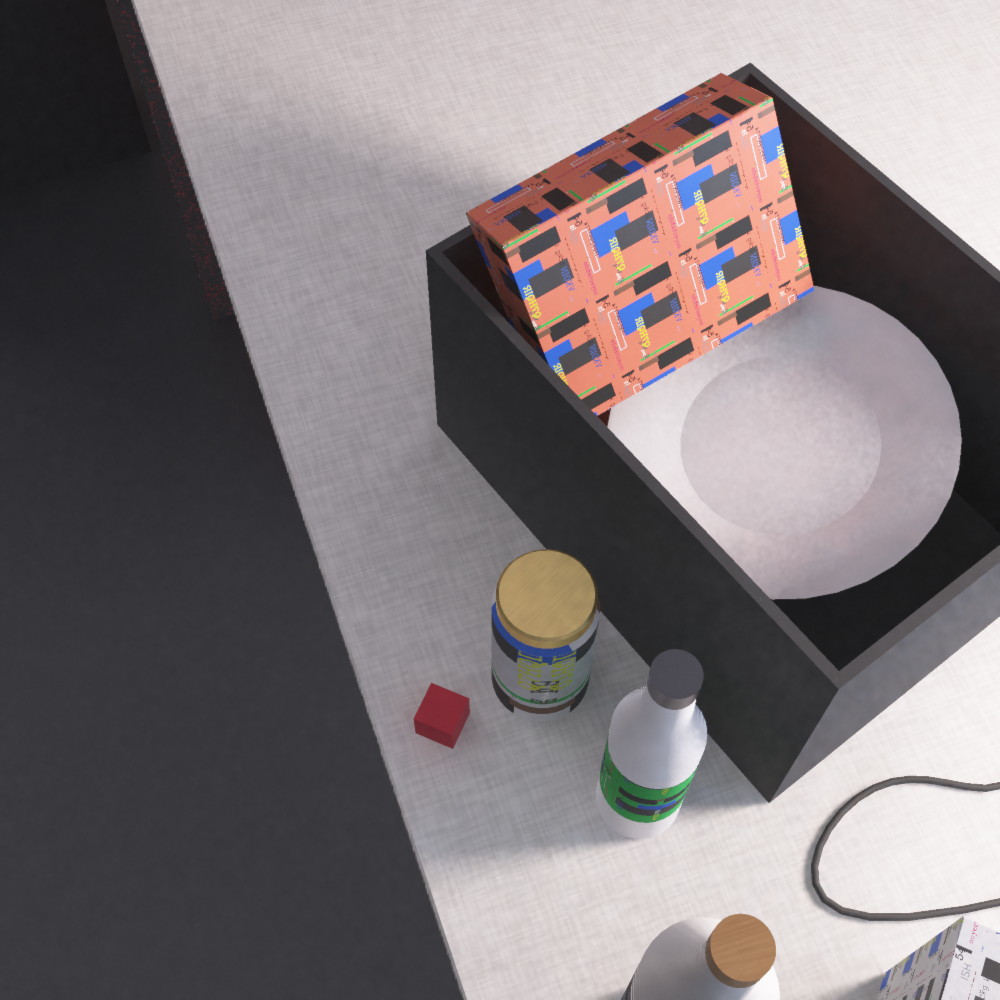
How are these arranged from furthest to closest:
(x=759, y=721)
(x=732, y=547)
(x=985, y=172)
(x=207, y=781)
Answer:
(x=207, y=781)
(x=985, y=172)
(x=732, y=547)
(x=759, y=721)

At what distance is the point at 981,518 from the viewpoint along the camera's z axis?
3.481 feet

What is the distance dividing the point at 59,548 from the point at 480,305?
4.209 feet

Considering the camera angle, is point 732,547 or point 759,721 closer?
point 759,721

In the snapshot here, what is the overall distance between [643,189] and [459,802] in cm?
44.1

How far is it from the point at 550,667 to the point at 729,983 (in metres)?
0.301

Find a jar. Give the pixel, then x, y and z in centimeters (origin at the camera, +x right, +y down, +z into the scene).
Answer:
(543, 634), at (2.8, 8.6, 85.4)

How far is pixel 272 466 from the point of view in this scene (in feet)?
6.745

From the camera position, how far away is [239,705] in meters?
1.865

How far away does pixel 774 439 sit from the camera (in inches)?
38.18

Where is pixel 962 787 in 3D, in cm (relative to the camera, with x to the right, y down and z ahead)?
(32.9, 20.4, 95.2)

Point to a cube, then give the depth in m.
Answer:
(442,715), 0.950 m

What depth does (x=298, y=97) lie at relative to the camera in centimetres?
128.8

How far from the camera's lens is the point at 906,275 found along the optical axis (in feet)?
3.208

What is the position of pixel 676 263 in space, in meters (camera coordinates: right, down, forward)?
(0.119, -0.160, 0.907)

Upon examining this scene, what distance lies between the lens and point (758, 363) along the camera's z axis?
0.995 metres

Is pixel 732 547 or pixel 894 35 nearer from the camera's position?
pixel 732 547

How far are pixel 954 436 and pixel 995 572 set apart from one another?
143 mm

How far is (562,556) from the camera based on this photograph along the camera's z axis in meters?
0.882
